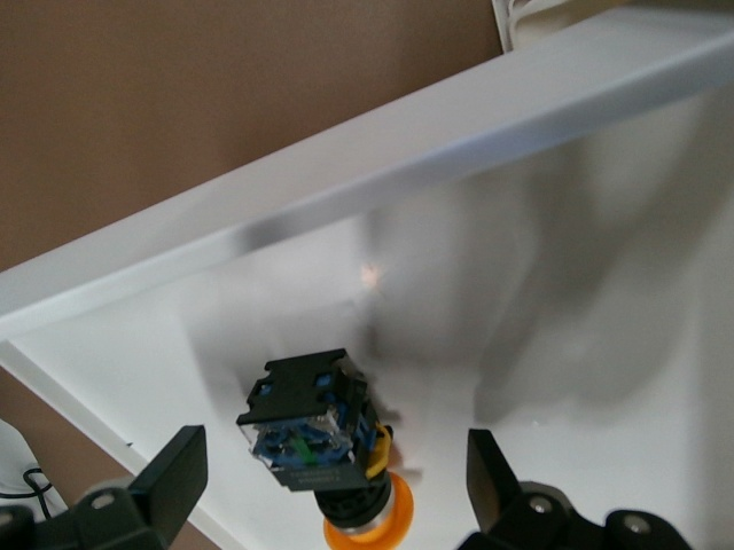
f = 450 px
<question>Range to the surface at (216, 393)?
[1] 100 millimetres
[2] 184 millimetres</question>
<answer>[2] 184 millimetres</answer>
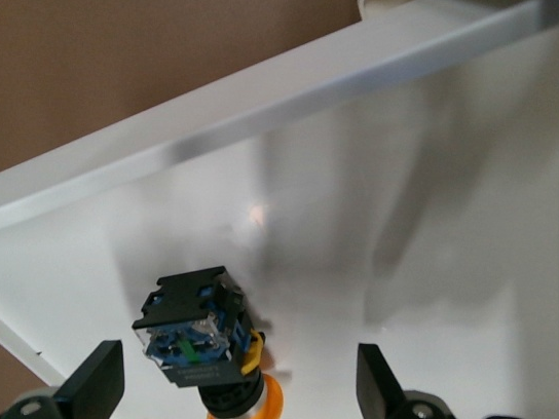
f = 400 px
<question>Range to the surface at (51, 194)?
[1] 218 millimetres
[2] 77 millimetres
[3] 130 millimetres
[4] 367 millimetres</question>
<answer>[3] 130 millimetres</answer>
